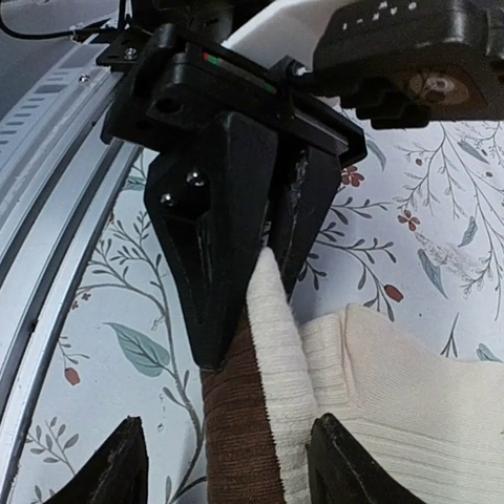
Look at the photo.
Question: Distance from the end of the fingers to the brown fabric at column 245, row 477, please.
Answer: Approximately 0.6 inches.

